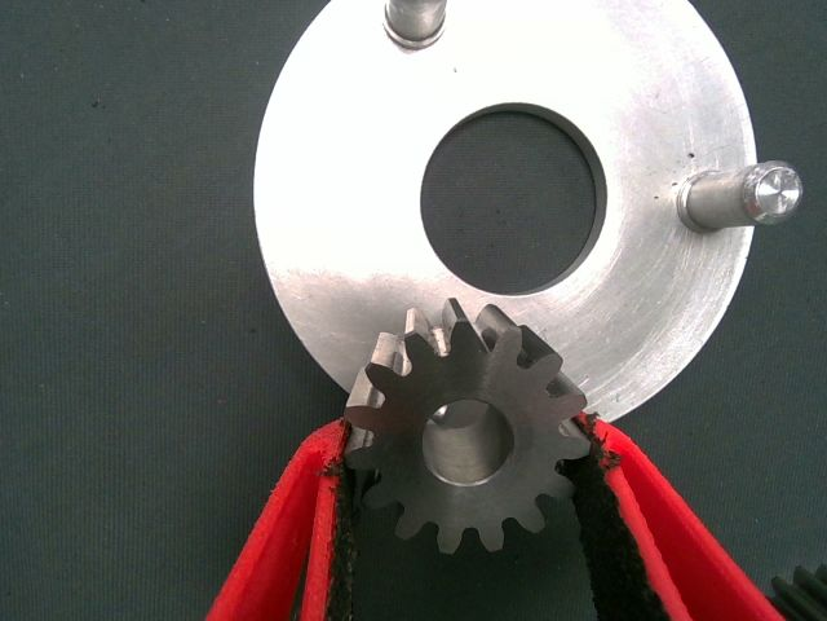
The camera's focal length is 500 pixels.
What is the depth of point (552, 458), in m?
0.08
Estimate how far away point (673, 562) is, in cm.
6.9
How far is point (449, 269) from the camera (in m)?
0.14
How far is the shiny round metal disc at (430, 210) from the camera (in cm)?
13.5
